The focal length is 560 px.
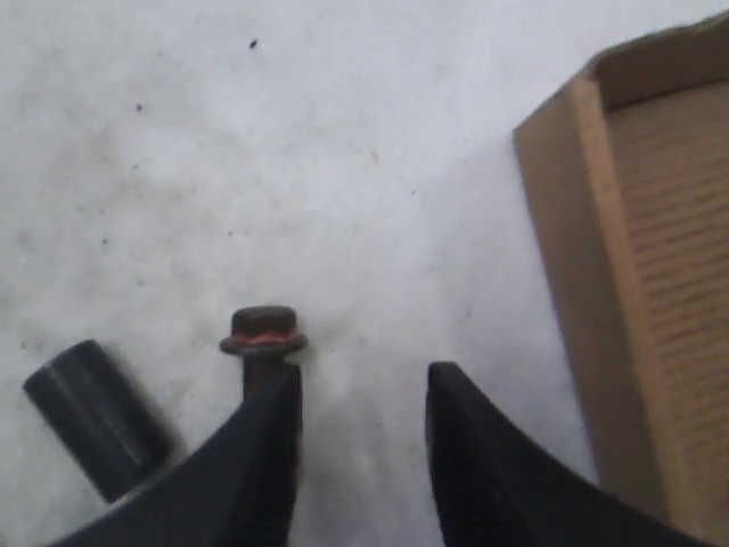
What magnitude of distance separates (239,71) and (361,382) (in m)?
0.088

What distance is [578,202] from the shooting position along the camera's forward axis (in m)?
0.119

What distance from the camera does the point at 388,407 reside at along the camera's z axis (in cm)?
14.8

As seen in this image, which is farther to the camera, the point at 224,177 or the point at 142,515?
the point at 224,177

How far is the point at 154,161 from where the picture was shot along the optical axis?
14.5 centimetres

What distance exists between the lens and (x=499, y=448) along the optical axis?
0.083m

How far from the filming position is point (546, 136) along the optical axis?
0.127m

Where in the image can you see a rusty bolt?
[264,332]

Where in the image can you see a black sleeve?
(98,416)

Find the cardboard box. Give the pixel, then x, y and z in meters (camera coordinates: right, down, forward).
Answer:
(570, 261), at (0.048, 0.003, 0.131)

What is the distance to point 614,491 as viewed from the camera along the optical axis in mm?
141

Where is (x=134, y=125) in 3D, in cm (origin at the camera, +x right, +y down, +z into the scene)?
(-5.9, -3.1, 14.4)

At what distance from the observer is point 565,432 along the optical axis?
15.1cm

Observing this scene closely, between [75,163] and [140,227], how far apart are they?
0.023 metres

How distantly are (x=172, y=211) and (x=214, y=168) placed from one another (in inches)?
0.61

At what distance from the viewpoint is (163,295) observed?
0.472ft

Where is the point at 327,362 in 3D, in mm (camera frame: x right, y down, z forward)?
(-10, 30, 147)

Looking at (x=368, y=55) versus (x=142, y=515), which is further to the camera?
(x=368, y=55)

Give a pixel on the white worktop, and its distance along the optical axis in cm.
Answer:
[286,137], 14.7 cm

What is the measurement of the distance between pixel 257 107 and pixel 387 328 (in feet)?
0.222

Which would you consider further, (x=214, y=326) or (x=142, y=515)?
(x=214, y=326)
